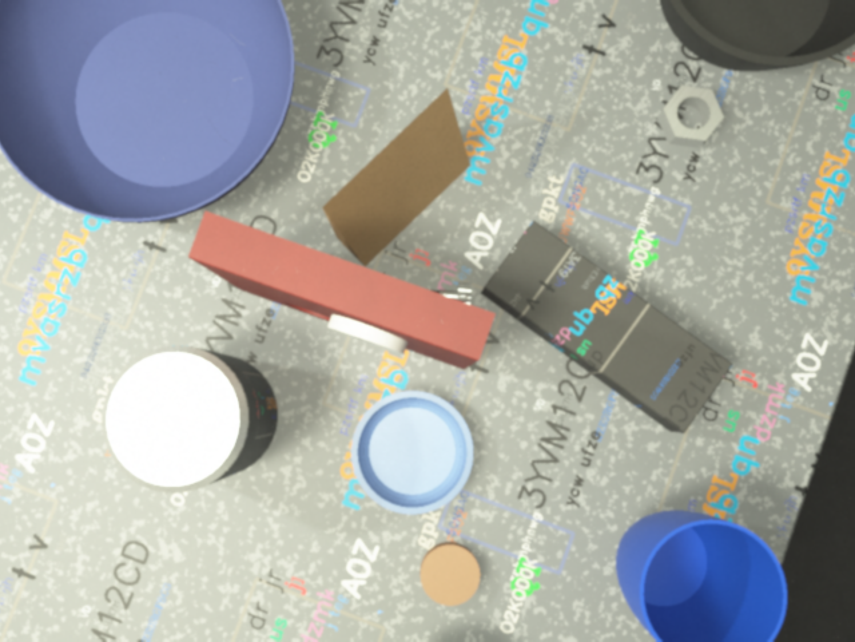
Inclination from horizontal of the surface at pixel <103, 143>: 0°
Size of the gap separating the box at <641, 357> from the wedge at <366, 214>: 0.054 m
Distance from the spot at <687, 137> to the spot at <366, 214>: 0.204 m
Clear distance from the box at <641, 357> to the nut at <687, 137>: 0.096 m
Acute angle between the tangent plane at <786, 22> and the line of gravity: 90°
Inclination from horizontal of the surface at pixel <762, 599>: 89°
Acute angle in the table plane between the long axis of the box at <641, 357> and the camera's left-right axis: 36°
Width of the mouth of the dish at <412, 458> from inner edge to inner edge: 0.065 m
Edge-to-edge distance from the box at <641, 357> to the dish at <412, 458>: 0.066 m
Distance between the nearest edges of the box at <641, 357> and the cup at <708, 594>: 0.044 m
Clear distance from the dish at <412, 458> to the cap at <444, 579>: 0.022 m
